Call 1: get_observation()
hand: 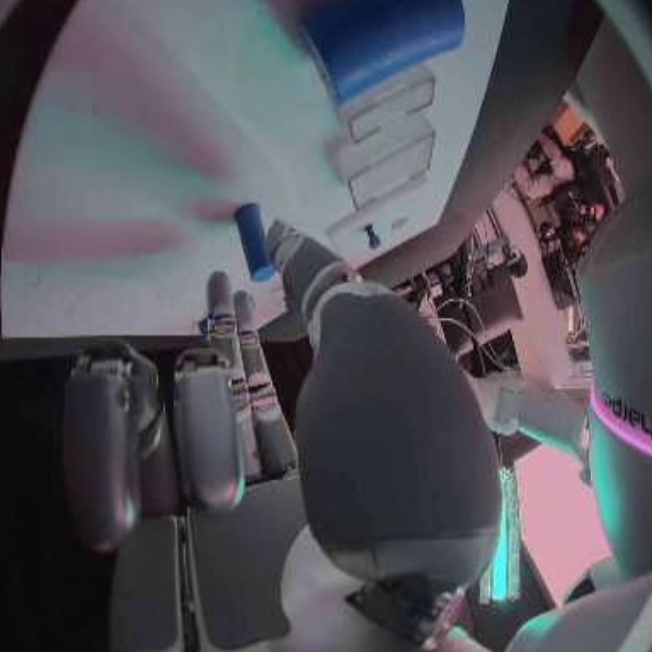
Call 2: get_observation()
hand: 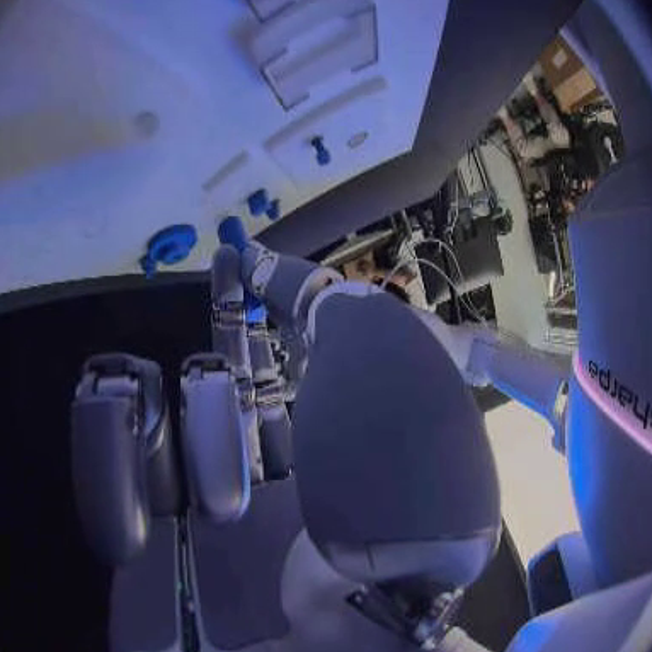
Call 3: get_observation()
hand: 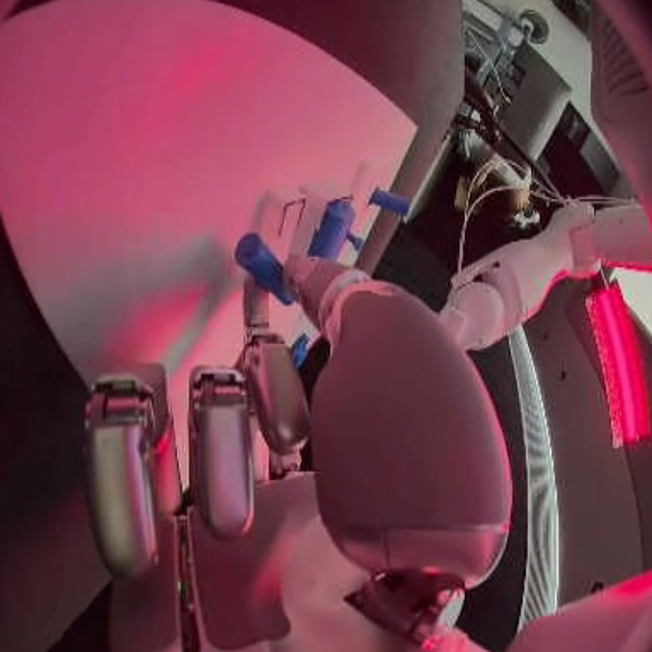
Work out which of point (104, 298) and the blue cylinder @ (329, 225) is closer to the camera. The nearer one is point (104, 298).
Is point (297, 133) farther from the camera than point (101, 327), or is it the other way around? Point (297, 133) is the farther one.
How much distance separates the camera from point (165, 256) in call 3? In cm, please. The camera is 8cm from point (165, 256) in call 3.
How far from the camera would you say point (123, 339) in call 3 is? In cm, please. Approximately 7cm.
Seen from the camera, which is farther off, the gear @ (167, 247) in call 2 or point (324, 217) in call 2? Point (324, 217) in call 2.
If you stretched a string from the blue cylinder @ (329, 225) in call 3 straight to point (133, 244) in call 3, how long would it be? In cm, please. Estimated: 11cm.
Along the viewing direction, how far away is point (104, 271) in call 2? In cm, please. About 19cm.
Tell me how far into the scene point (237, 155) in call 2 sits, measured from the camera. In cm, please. It's 17cm away.
